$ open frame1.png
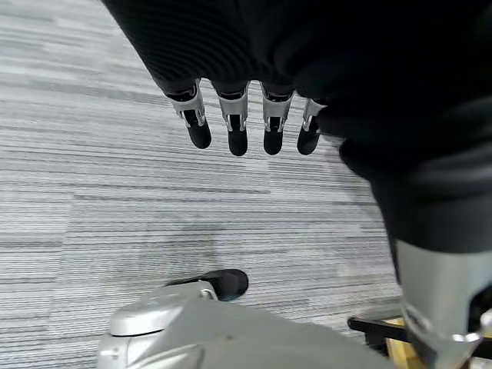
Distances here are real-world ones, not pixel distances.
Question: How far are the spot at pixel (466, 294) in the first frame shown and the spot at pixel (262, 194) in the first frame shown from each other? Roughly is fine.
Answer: ~56 centimetres.

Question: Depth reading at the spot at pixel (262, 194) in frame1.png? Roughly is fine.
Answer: ~62 centimetres.

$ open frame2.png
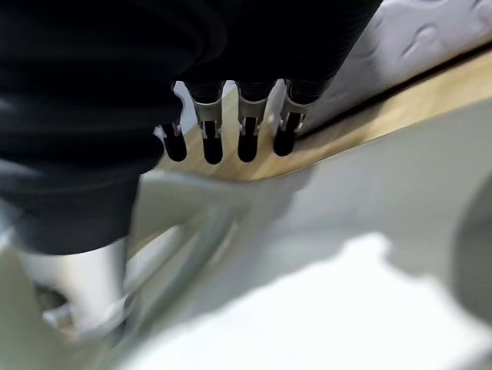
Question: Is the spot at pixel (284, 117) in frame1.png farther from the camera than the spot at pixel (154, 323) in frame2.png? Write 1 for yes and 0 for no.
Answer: 1

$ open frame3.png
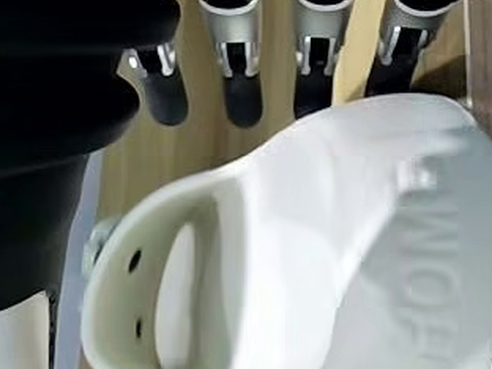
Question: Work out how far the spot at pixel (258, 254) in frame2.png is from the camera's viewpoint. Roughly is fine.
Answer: ~13 centimetres.

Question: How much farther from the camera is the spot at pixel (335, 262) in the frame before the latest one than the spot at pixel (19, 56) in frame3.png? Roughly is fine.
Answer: 5 centimetres.

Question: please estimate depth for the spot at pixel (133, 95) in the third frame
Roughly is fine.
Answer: ~7 centimetres.

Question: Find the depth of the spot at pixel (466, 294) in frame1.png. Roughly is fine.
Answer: ~7 centimetres.

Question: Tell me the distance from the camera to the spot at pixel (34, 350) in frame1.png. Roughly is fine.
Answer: ~40 centimetres.

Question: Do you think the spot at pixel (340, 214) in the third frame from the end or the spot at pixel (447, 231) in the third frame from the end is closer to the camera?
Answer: The spot at pixel (447, 231) in the third frame from the end.

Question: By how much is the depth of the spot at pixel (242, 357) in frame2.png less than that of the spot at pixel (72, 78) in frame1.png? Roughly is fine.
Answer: 47 centimetres.

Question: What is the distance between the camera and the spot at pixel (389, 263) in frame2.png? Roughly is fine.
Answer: ~9 centimetres.

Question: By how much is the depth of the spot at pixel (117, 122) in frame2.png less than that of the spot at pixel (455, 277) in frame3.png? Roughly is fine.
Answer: 4 centimetres.

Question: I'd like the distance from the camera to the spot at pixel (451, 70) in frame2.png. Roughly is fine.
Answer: ~15 centimetres.

